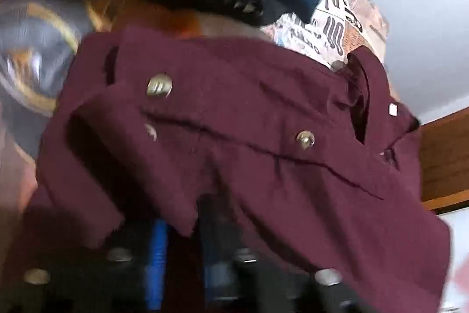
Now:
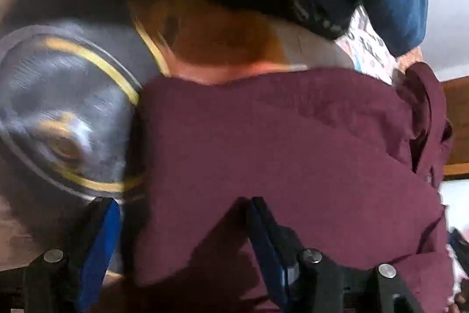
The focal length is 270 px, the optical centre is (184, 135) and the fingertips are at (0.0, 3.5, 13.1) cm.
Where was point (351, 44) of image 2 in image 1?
[277, 30]
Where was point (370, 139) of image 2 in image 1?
[286, 91]
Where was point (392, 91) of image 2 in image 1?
[325, 68]
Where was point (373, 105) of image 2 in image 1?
[287, 63]
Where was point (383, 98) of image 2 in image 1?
[302, 61]
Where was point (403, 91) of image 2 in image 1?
[341, 71]
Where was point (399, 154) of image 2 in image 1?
[327, 111]
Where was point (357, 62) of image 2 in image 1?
[280, 40]
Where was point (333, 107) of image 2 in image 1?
[241, 60]
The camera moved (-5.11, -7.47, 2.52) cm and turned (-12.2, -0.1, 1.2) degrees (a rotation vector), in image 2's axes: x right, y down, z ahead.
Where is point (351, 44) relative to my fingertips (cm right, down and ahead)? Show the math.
Match in image 1: (277, 30)
Lens distortion: large, but it has little effect on this depth
With the camera's turn undone = (277, 30) rotated by (12.2, 0.1, -1.2) degrees = (285, -46)
Shift in y = -46 - 44 = -90 px
Pixels from centre = -46 - 135 = -181 px
Depth = (focal length * move down - pixels from centre * move ahead) / shift = (270 * (-7.47) - (-181) * 2.52) / (-90) = (-2016.9 - (-456.12)) / (-90) = -1560.78 / (-90) = 17.3 cm
Right of the camera ≈ 13.1 cm
Down from the camera ≈ -7.1 cm
From the fingertips = (right, down, depth) - fingertips = (13.1, -7.1, 17.3) - (0.0, 3.5, 13.1) = (13.1, -10.6, 4.2) cm
Would closing now pinch that exact spot? no
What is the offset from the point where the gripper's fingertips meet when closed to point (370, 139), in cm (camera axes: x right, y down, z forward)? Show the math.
Match in image 1: (286, 91)
Lens distortion: large, but it has little effect on this depth
With the camera's turn undone = (286, 91) rotated by (12.2, 0.1, -1.2) degrees = (291, 26)
Shift in y = 26 - 139 = -113 px
Pixels from centre = 26 - 135 = -109 px
Depth = (focal length * move down - pixels from centre * move ahead) / shift = (270 * (-7.47) - (-109) * 2.52) / (-113) = (-2016.9 - (-274.68)) / (-113) = -1742.22 / (-113) = 15.4 cm
Right of the camera ≈ 12.9 cm
Down from the camera ≈ 0.3 cm
From the fingertips = (right, down, depth) - fingertips = (12.9, 0.3, 15.4) - (0.0, 3.5, 13.1) = (12.9, -3.2, 2.3) cm
Would closing now pinch that exact spot? no
